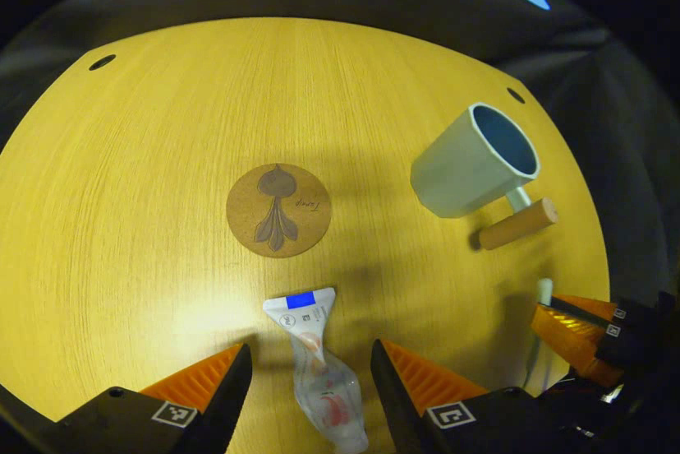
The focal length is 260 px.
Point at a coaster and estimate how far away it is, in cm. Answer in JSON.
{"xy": [277, 196], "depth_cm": 21.1}
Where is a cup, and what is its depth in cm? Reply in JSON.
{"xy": [477, 164], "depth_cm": 14.7}
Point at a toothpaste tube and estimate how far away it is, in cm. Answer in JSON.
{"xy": [328, 396], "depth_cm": 14.4}
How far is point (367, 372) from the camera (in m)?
0.180
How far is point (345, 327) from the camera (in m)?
0.189
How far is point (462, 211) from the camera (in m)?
0.211
